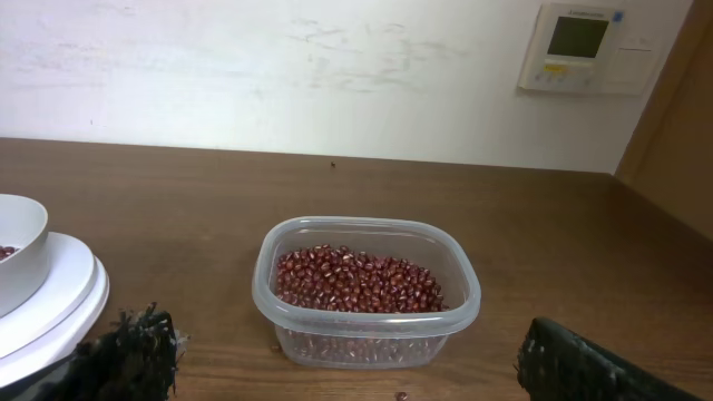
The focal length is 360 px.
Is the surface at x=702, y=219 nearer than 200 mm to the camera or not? Nope
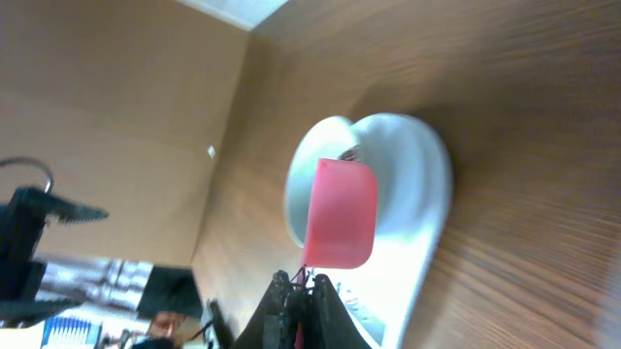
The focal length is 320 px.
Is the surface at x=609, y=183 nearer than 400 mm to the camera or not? Yep
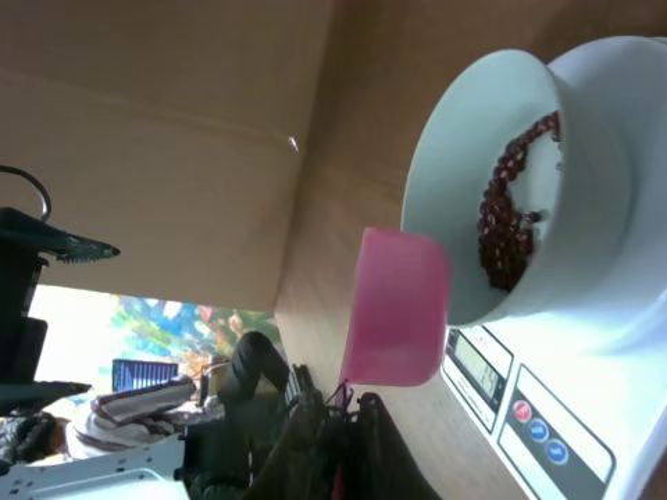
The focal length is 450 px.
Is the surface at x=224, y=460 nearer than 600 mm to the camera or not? Yep
